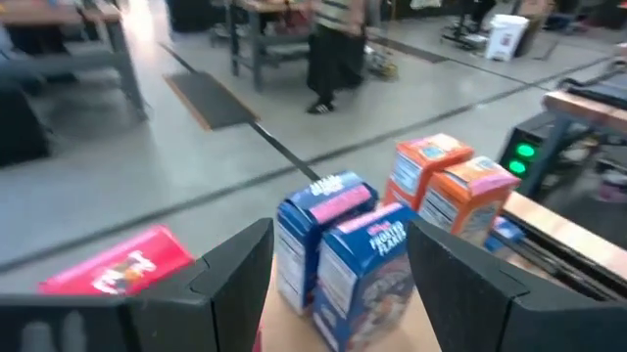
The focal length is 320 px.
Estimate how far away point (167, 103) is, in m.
3.019
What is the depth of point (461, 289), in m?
0.073
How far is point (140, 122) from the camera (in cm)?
267.3
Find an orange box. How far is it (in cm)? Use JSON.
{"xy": [427, 154], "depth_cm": 30.9}
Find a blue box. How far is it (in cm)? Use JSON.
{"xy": [338, 197], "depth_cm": 24.1}
